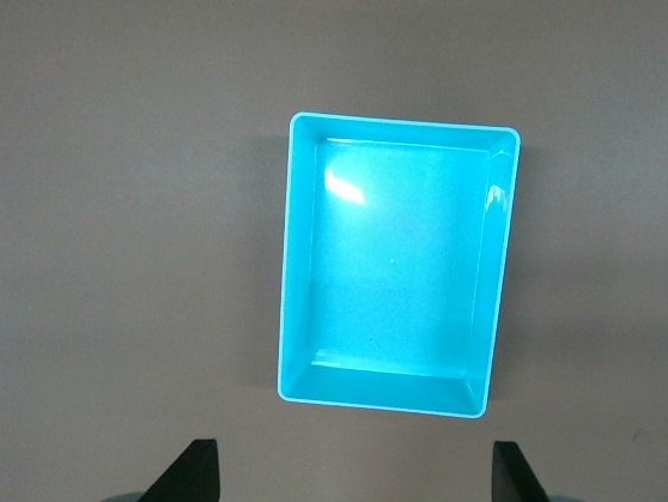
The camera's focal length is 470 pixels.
The blue container @ (398, 212) has a width of 0.243 metres.
